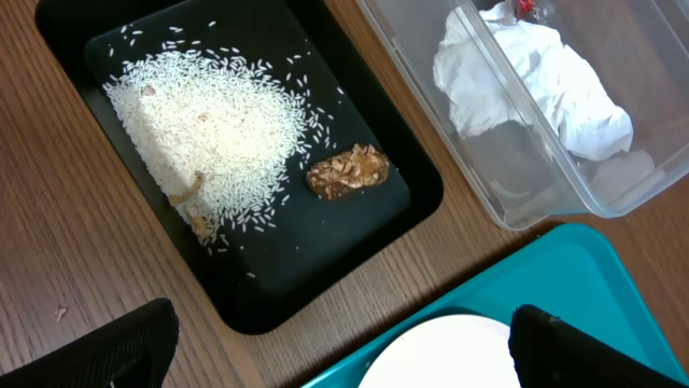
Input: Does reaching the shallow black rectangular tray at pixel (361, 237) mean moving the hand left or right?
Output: Right.
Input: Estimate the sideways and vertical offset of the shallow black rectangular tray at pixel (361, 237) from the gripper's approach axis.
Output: 1.3 cm right / 8.4 cm down.
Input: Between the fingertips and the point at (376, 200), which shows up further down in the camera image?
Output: The fingertips.
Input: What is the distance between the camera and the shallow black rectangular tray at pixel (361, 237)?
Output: 28.6 cm.
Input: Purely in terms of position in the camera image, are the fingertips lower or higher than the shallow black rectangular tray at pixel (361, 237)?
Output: Lower.
